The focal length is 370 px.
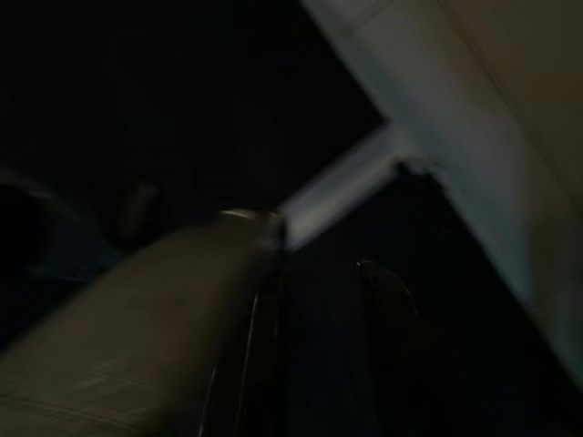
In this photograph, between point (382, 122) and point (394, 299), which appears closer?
point (394, 299)

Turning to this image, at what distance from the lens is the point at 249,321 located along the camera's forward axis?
8.1cm

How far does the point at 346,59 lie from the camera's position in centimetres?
62.8

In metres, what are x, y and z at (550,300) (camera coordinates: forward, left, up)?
(0.697, -0.488, -0.162)

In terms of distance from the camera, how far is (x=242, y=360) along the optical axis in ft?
0.24

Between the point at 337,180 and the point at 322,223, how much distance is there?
3.09 inches

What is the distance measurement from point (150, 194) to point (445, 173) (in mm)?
509

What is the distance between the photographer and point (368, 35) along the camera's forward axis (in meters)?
0.62

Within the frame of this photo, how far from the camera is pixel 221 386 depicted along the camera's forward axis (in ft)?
0.22

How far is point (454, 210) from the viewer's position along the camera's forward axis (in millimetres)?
646

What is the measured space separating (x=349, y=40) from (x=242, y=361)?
64.8 centimetres

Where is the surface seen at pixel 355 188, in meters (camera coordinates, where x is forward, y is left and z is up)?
(0.639, -0.111, 0.046)

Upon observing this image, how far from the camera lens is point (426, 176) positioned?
64.1 cm

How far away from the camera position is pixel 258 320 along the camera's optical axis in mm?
81

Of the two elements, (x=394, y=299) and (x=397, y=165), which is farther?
(x=397, y=165)

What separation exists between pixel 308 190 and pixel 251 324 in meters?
0.57

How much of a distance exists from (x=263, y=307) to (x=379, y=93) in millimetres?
610

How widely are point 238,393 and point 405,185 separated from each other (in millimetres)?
617

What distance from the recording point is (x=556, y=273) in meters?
0.70

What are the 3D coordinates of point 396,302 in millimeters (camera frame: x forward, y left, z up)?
(84, -24, -20)
